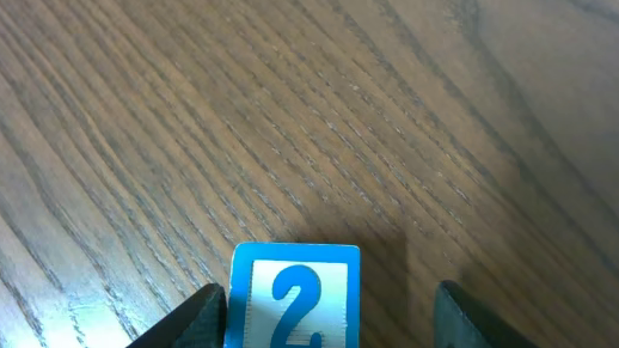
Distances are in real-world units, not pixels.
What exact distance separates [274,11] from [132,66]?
0.181ft

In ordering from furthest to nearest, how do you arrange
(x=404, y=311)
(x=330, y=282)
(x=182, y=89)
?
(x=182, y=89), (x=404, y=311), (x=330, y=282)

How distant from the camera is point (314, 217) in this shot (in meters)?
0.124

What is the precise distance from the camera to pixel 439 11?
146 millimetres

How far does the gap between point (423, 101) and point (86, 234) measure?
0.119 m

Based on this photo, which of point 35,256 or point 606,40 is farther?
point 606,40

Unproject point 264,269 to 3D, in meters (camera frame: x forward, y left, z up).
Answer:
(0.089, 0.010, -0.022)

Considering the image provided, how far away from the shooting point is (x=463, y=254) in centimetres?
12.1

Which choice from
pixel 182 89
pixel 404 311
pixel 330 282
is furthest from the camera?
pixel 182 89

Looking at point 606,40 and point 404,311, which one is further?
point 606,40

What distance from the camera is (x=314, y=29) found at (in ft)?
0.471

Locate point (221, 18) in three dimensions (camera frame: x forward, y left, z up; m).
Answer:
(0.145, 0.032, 0.058)

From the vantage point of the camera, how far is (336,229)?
4.84 inches

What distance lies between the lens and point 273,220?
0.124 meters

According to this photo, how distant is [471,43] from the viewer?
0.466 feet

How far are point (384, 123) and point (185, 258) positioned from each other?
0.078 m

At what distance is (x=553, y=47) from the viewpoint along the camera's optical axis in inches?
5.58

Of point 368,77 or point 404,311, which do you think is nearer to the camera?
point 404,311

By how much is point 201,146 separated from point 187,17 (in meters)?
0.052

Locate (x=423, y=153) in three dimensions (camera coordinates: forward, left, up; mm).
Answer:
(130, -39, 7)

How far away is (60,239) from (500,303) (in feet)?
0.449

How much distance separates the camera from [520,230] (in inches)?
4.82

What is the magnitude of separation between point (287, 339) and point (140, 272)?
58 millimetres
